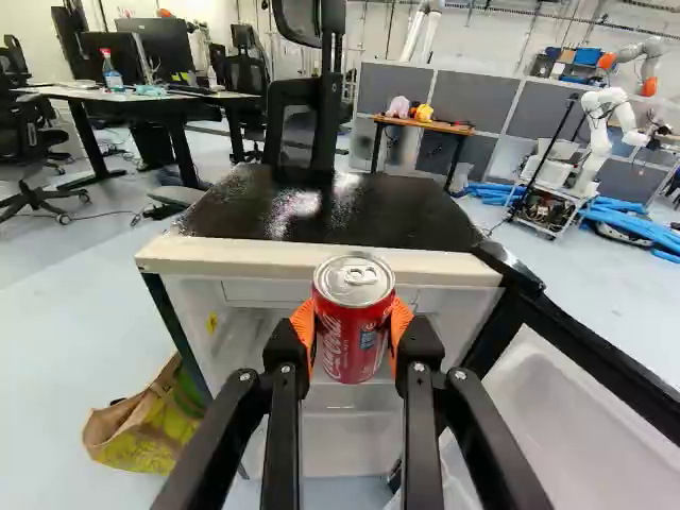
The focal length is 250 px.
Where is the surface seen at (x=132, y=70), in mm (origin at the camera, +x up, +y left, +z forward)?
(1353, 1514, 1701)

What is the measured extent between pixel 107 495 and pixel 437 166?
11.605 feet

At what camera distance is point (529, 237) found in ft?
7.774

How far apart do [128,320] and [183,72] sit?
75.16 inches

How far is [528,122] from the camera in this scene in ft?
8.624

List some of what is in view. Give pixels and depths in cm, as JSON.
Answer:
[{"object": "red can", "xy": [350, 341], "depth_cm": 17.3}, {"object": "fridge", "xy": [207, 253], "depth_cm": 29.2}]

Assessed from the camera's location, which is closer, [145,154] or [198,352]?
[198,352]

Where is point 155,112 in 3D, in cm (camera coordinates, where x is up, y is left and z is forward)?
(92.7, 117.7, 150.6)

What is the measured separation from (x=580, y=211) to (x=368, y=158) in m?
2.418

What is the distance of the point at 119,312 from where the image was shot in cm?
116.8

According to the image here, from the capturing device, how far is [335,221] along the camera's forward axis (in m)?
0.394

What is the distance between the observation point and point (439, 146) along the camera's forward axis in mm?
3000

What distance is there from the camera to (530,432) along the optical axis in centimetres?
29.7

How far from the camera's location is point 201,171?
9.207 feet

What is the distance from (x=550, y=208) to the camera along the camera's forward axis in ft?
7.524

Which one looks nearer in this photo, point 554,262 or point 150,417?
point 150,417

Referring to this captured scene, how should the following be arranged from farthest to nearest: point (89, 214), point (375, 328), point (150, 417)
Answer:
point (89, 214) → point (150, 417) → point (375, 328)

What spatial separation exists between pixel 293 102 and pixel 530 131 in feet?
9.928
